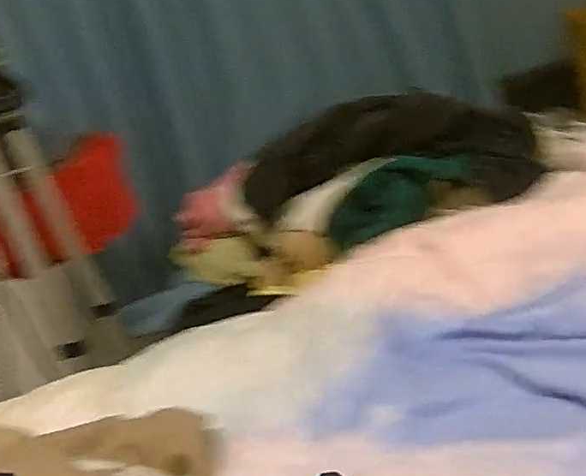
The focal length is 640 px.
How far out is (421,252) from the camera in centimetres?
54.0

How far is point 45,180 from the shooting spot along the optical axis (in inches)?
46.46

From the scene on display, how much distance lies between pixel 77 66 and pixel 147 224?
43.2 centimetres

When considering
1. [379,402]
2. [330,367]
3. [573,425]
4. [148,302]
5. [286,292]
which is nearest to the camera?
[573,425]

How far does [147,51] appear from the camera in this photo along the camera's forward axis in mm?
1486

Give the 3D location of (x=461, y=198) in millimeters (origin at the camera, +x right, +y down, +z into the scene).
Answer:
(318, -80, 1176)

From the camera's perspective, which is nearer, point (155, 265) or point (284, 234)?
point (284, 234)

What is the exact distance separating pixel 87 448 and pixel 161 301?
0.991 metres

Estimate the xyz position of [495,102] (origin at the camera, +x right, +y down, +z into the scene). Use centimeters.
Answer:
(53.7, -36.3, 159.6)

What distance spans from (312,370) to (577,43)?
143.7cm

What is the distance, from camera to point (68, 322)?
41.68 inches

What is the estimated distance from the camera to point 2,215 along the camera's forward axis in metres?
0.986

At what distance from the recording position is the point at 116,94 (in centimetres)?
147.6

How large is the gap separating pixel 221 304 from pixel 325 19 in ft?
2.571

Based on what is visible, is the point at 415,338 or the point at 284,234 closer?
the point at 415,338

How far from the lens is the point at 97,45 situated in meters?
1.447

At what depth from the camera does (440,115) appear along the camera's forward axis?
118.1cm

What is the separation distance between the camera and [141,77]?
1504 millimetres

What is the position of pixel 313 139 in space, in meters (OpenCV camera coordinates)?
(0.040, -0.184, 1.181)

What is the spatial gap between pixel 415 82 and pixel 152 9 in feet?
2.202

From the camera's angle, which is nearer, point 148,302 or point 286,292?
point 286,292

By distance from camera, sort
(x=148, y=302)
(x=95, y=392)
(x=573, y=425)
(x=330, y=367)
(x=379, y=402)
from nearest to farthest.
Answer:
1. (x=573, y=425)
2. (x=379, y=402)
3. (x=330, y=367)
4. (x=95, y=392)
5. (x=148, y=302)

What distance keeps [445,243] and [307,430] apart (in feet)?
0.792
